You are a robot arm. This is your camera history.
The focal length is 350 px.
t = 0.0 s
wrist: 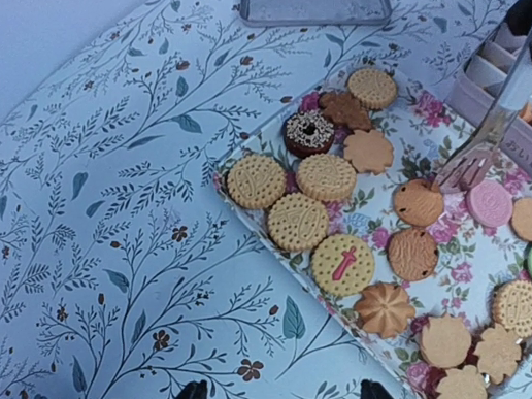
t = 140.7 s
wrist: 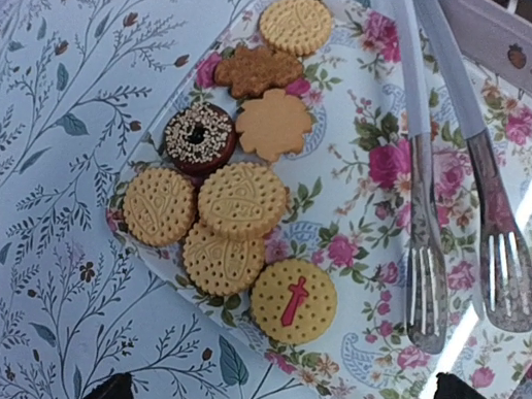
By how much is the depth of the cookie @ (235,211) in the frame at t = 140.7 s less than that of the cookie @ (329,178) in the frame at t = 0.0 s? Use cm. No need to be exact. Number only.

9

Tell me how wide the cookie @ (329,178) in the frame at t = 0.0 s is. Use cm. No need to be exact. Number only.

5

